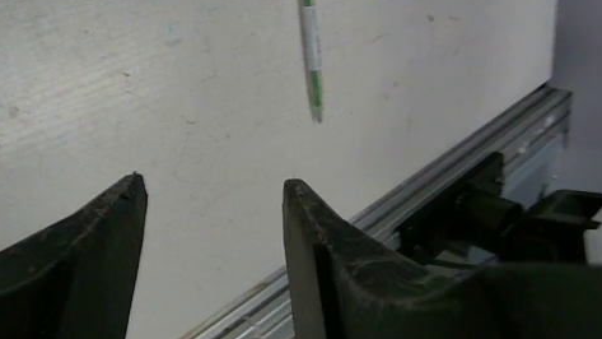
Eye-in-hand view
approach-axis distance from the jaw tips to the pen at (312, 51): 20.1cm
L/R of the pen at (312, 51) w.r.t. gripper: right
